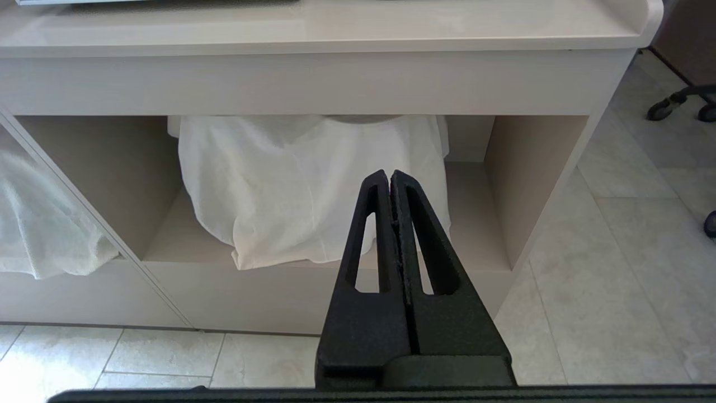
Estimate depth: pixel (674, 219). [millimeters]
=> Around 1334 millimeters.
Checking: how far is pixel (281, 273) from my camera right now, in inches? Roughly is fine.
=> Around 32 inches.
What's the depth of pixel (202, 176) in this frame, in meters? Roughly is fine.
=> Around 0.70 meters.
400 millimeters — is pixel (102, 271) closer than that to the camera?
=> No.
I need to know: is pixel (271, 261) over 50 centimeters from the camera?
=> Yes.
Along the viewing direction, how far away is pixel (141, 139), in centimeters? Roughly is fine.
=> Around 80 centimeters.
